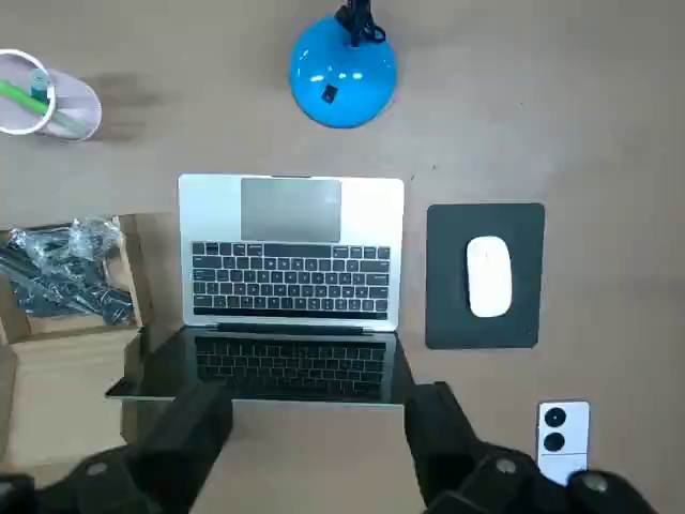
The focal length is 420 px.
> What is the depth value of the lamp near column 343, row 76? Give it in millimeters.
Close to 537 millimeters.
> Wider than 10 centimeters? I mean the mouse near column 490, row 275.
Nope.
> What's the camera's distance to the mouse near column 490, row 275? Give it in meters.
The depth is 0.556 meters.
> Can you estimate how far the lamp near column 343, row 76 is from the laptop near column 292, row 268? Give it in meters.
approx 0.262 meters
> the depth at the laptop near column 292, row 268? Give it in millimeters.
The camera is 575 millimeters from the laptop near column 292, row 268.
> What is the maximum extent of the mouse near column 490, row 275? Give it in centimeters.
Somewhere around 11.1 centimeters.
